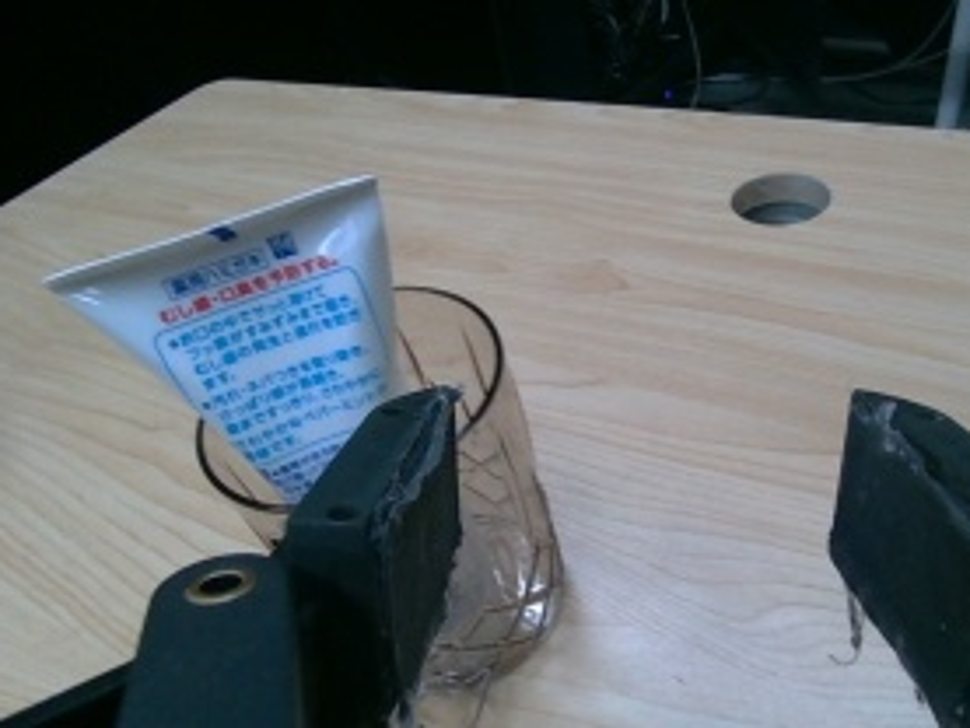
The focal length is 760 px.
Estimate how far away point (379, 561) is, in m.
0.070
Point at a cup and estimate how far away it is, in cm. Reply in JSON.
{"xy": [502, 596], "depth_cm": 21.8}
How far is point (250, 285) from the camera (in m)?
0.148
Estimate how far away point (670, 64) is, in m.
1.867
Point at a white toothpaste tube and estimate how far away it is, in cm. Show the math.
Pixel: (246, 306)
Edge pixels: (176, 385), (356, 180)
Apparent size = √((356 − 176)² + (385 − 180)²) = 273 px
Physical size ≈ 5.3 cm
Distance = focal length × physical size ÷ apparent size = 760 × 5.3 ÷ 273 = 14.8 cm
